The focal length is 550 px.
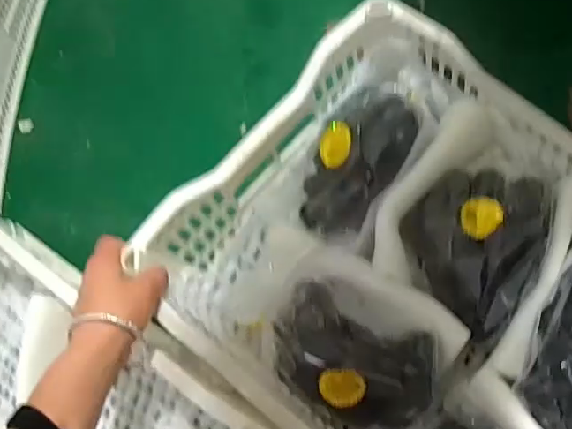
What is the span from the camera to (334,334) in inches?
17.20

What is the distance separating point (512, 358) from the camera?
1.353 ft

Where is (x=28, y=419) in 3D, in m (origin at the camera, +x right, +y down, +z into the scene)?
(-0.171, 0.123, 0.305)

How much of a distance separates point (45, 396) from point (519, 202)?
15.61 inches

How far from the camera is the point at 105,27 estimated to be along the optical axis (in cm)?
80.9

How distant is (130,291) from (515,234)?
31.2 centimetres

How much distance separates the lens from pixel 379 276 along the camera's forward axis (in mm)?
461

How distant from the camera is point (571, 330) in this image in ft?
1.291

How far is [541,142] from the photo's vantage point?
17.25 inches

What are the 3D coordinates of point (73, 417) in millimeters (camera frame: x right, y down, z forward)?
(-142, 125, 316)

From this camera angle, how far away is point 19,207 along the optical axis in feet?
2.318

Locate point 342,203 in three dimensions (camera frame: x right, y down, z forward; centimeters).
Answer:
(5.0, -1.0, 48.1)

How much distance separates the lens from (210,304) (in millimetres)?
523

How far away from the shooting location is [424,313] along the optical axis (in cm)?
43.6
